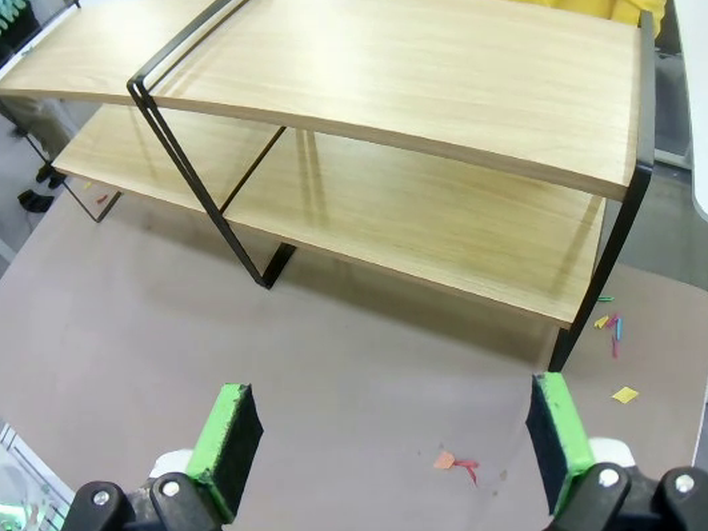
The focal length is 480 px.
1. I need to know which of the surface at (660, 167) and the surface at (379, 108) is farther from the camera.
The surface at (660, 167)
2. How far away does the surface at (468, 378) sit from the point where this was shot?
Around 0.551 metres
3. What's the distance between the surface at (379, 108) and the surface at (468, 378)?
Around 0.357 metres
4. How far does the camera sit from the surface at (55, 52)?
Around 0.537 metres
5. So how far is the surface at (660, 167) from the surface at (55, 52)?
Around 1.796 metres
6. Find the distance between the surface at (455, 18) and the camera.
Around 0.367 metres
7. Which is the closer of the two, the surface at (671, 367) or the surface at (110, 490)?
The surface at (110, 490)
